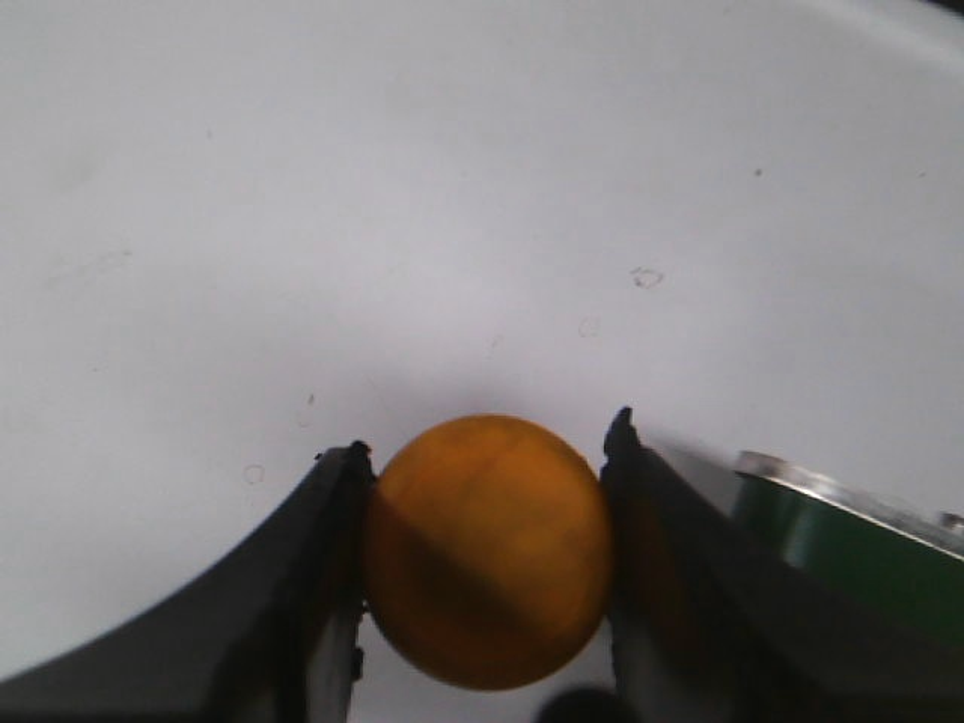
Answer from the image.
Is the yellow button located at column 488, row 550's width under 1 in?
nope
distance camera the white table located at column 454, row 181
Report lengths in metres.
0.223 m
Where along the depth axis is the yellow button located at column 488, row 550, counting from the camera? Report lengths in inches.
4.3 in
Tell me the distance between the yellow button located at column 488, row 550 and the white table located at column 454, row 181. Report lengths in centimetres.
13.9 cm
